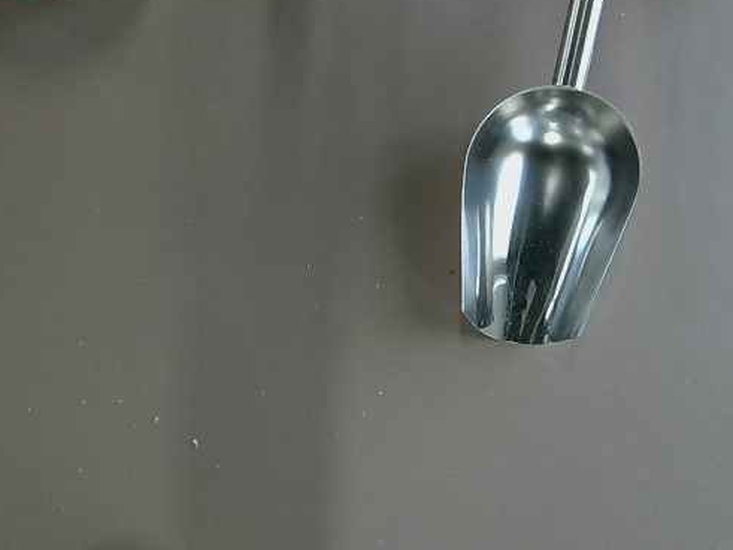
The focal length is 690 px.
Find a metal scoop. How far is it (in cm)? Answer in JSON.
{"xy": [553, 166], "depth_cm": 39.2}
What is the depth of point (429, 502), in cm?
40.5
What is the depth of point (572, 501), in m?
0.404
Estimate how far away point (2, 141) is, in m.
0.423
